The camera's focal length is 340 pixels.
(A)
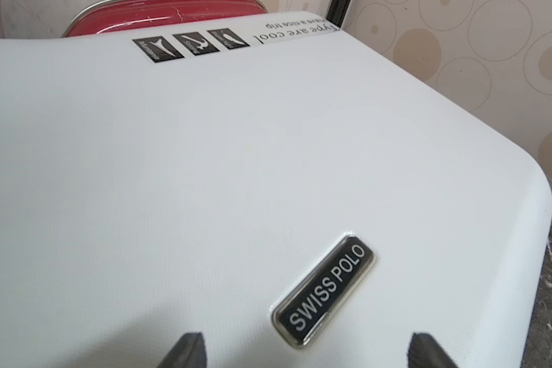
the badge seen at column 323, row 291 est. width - 14 mm
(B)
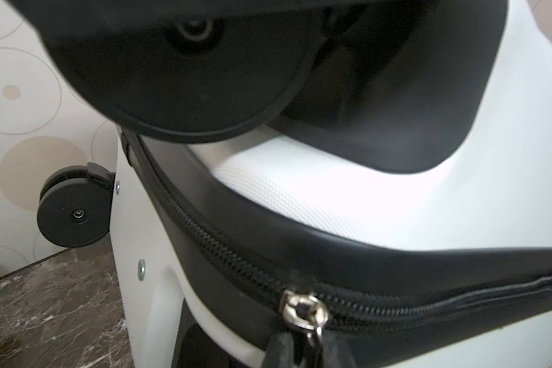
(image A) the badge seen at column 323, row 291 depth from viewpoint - 133 mm
